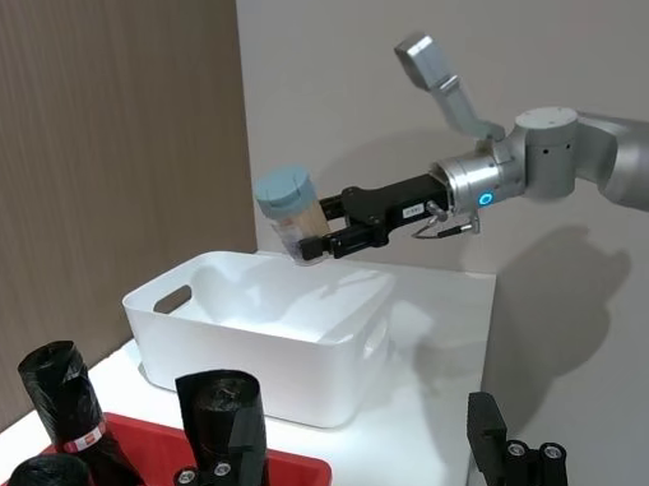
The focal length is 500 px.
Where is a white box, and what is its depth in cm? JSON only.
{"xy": [301, 328], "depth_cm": 73.6}
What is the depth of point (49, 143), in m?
0.57
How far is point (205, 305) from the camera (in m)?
0.74
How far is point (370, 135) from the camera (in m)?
0.92
